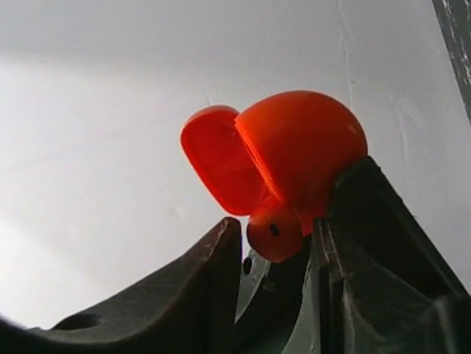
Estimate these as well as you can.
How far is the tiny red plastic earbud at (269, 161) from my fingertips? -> 23mm.
